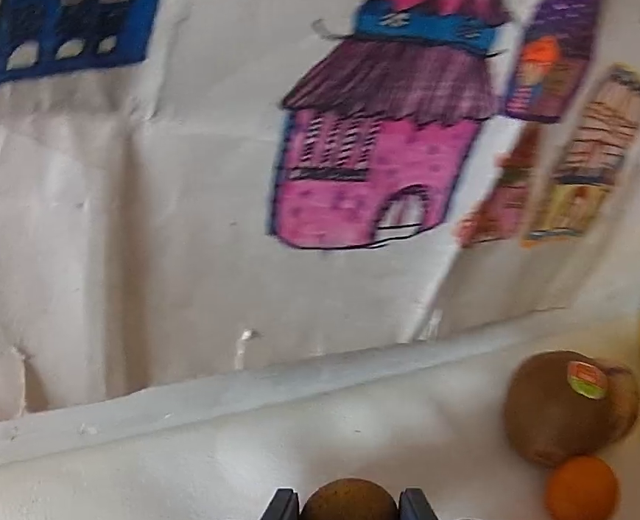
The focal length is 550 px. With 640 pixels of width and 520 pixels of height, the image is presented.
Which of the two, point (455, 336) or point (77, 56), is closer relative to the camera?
point (77, 56)

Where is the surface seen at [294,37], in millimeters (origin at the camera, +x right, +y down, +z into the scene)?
(-7, -57, 130)

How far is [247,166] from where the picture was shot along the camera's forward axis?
144 millimetres

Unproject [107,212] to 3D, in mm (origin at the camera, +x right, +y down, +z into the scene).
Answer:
(-50, -13, 123)

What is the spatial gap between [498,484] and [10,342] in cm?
20.1

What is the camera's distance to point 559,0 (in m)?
0.165

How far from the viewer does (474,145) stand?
0.185 meters

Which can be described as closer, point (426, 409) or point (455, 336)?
point (426, 409)

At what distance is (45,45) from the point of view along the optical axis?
0.325 ft

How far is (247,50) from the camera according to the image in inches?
4.96

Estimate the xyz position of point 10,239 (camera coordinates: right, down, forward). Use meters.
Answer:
(-0.069, -0.008, 0.109)

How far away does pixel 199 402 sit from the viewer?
0.618 ft

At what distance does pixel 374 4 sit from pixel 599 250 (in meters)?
0.261

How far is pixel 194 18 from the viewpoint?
11.4cm

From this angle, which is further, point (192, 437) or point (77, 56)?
point (192, 437)

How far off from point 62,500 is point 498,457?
18.8 cm

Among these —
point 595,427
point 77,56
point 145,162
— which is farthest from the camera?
point 595,427

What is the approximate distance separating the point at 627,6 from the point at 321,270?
7.03 inches

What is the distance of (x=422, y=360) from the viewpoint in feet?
0.872

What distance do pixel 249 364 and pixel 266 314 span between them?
0.017m

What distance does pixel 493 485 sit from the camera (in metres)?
0.215

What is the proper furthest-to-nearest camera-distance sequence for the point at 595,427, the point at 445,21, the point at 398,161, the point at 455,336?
the point at 455,336 > the point at 595,427 > the point at 398,161 > the point at 445,21

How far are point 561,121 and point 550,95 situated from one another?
0.84 inches
